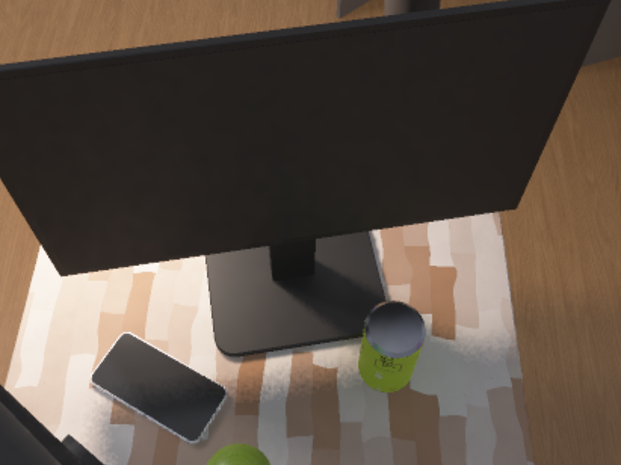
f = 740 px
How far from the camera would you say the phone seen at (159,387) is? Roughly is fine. ~0.88 m
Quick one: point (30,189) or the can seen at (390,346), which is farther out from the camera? the can seen at (390,346)
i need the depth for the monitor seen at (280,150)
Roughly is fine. ~0.70 m
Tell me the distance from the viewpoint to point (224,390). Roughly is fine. ~0.88 m
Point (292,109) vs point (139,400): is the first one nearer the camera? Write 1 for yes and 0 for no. 1
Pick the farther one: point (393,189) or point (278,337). point (278,337)
